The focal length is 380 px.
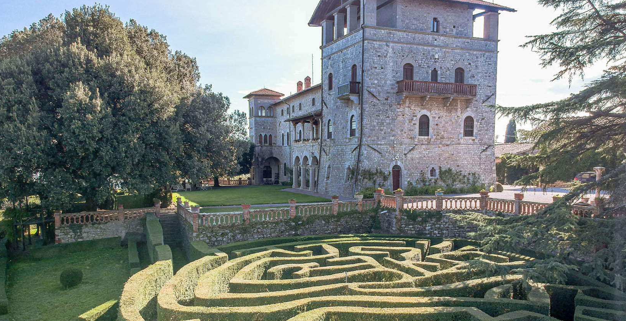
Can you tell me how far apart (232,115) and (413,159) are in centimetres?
2219

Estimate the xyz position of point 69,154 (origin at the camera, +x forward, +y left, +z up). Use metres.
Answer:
(18.84, 12.16, 0.29)

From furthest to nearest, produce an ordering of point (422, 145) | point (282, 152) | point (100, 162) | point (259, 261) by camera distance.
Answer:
point (282, 152)
point (422, 145)
point (100, 162)
point (259, 261)

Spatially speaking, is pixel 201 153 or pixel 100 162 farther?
pixel 201 153

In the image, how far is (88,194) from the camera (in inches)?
792

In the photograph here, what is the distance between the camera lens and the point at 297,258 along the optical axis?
48.3ft

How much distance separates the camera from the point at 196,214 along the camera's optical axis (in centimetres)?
1791

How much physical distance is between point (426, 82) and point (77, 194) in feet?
76.0

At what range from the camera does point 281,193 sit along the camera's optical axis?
34.9m

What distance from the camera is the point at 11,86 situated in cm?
1778

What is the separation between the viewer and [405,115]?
28229mm

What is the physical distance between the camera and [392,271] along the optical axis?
12967 millimetres

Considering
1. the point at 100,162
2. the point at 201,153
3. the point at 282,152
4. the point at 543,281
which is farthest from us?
the point at 282,152

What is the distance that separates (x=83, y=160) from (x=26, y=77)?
466 cm

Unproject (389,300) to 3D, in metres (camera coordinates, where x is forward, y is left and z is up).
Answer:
(10.19, -2.05, -3.77)

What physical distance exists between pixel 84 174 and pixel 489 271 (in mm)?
18946

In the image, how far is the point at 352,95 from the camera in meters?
27.8

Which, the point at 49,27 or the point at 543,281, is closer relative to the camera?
the point at 543,281

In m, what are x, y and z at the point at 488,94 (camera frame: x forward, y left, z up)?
(29.81, -13.70, 5.14)

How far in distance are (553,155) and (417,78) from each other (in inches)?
653

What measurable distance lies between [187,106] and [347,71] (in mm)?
12159

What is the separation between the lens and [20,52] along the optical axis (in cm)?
2060

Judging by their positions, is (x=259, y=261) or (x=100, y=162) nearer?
(x=259, y=261)
